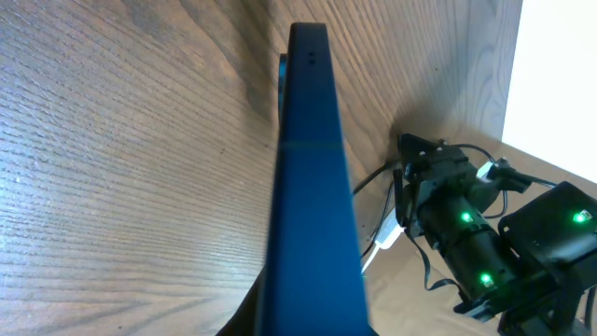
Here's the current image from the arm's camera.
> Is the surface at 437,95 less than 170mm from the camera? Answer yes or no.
no
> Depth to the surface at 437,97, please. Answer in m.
0.423
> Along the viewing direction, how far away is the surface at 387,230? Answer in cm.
52.6
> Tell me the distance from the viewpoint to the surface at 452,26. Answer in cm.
34.3
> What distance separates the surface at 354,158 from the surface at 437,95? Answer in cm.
16.7
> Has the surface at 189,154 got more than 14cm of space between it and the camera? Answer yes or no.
yes
